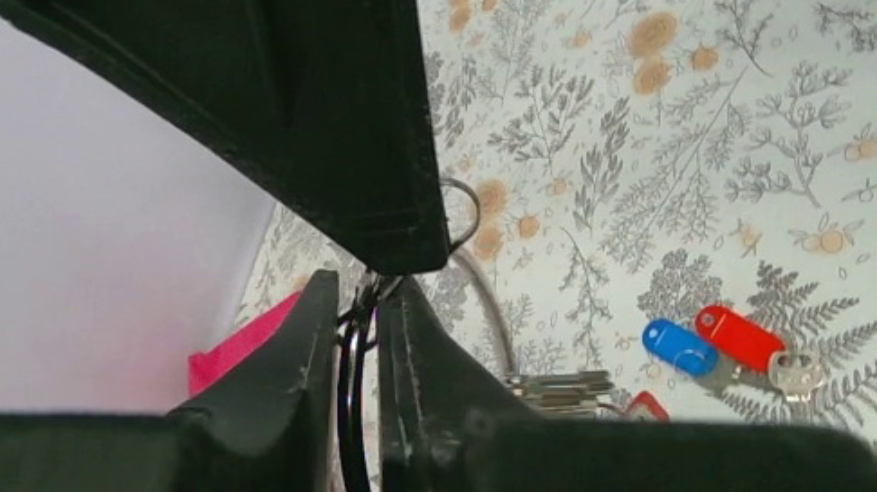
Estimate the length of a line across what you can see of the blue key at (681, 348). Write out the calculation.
Actual size ≈ 4.6 cm
Edge pixels: (644, 330), (715, 365)
Size in the image = √((715 - 644)² + (365 - 330)²) = 79 px
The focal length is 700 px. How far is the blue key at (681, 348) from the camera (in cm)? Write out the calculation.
Depth = focal length · actual size / size in the image = 700 · 4.6 / 79 = 40.8 cm
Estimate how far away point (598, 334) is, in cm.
46.0
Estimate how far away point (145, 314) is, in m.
0.771
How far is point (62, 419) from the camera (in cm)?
3.4
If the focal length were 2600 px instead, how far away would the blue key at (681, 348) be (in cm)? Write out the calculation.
Depth = focal length · actual size / size in the image = 2600 · 4.6 / 79 = 151.4 cm
